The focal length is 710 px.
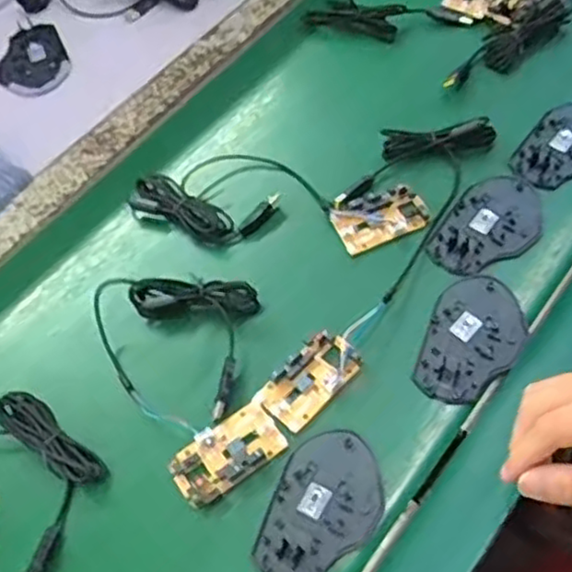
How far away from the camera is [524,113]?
2.252ft

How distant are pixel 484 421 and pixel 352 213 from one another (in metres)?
0.208

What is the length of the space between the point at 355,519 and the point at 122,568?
0.525 feet

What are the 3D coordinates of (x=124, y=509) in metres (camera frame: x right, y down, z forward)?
(-0.112, 0.157, 0.501)

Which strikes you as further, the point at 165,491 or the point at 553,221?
the point at 553,221

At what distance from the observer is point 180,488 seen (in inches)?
19.75

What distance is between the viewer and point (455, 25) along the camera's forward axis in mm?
725

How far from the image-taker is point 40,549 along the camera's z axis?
48.8 cm

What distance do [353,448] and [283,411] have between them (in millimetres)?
59

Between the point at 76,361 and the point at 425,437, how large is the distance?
27.9cm

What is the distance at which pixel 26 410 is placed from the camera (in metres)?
0.536

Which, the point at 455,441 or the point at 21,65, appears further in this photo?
the point at 21,65

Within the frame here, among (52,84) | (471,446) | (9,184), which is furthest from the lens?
(52,84)

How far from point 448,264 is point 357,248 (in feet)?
0.252

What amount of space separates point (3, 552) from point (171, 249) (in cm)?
26.9

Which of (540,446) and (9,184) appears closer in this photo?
(540,446)

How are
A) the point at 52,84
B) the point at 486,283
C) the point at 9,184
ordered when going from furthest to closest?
the point at 52,84 > the point at 9,184 > the point at 486,283

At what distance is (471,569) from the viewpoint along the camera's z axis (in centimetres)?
44.5

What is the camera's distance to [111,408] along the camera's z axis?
0.544 metres

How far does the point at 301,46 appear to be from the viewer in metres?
0.762

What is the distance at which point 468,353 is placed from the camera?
522 millimetres

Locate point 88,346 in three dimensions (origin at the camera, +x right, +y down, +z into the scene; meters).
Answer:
(-0.156, 0.049, 0.578)

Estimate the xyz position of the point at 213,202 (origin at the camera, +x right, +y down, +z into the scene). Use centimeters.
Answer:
(-6.3, -7.3, 63.3)
